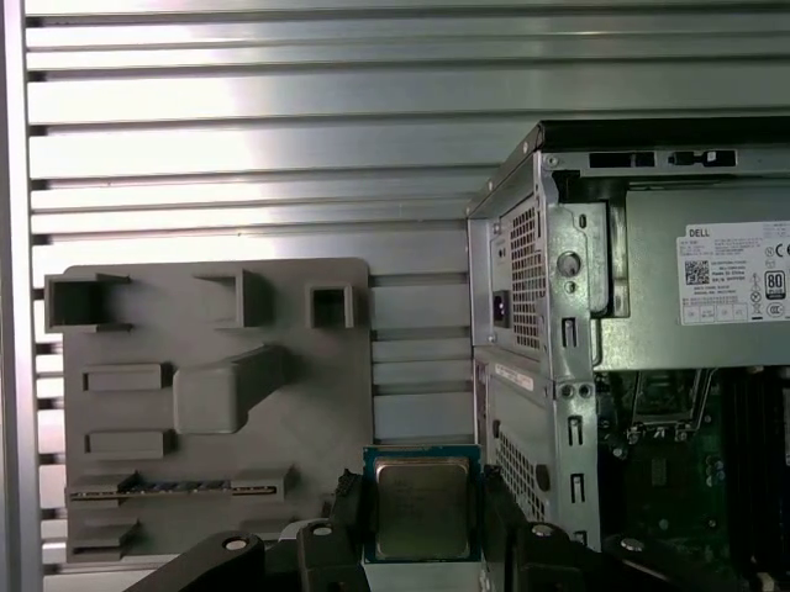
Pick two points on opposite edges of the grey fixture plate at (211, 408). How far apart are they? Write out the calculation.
True span ≈ 21.8 cm
Opposite edges: (65, 415), (370, 389)
Span in the image = √((370 − 65)² + (415 − 389)²) = 306 px
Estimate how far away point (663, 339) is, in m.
0.204
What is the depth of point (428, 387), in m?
0.359
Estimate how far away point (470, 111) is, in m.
0.362
